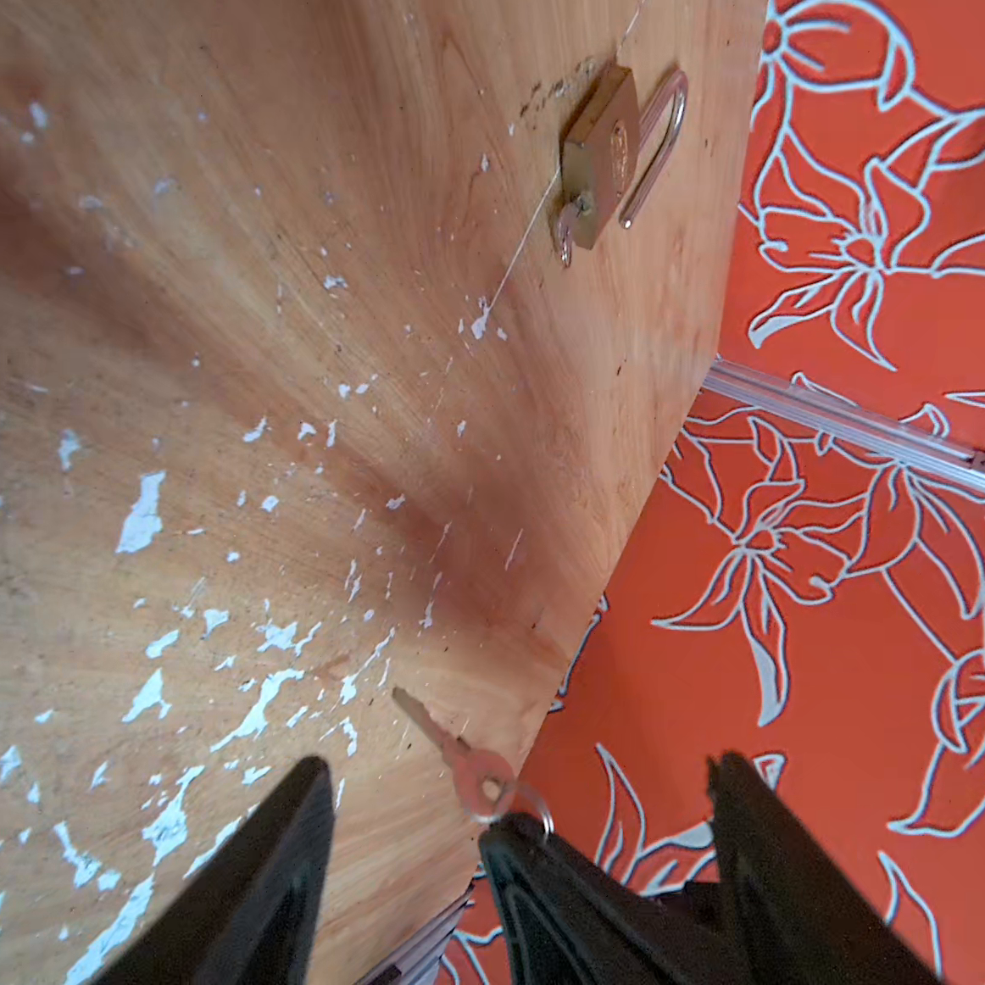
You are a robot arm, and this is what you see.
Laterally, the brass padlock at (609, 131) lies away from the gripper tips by 4.2 cm to the right.
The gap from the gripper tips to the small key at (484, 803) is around 7.4 cm.
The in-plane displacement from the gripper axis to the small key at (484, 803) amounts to 0.8 cm to the left and 6.2 cm down.
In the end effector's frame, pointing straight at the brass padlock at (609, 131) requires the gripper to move up.
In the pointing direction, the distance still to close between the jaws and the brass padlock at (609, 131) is 21.5 cm.
